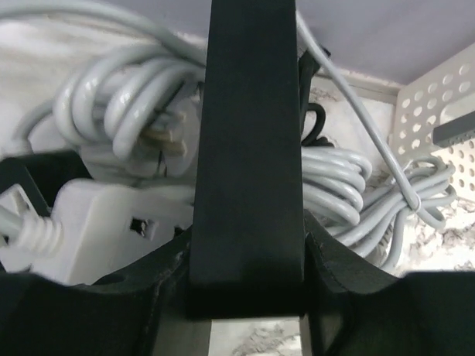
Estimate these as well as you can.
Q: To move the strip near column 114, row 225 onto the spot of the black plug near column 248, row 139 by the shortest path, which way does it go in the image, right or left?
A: right
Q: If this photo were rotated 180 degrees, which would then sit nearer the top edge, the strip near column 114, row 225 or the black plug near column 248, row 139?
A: the strip
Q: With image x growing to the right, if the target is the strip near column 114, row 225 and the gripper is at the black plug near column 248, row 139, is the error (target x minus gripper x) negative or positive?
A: negative
